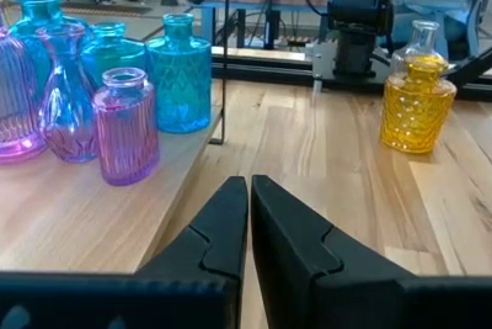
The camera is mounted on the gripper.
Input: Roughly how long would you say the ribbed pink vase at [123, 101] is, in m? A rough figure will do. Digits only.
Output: 0.09
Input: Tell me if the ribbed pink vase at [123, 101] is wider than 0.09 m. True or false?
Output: false
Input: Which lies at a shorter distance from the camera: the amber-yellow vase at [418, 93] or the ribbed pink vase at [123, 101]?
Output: ribbed pink vase
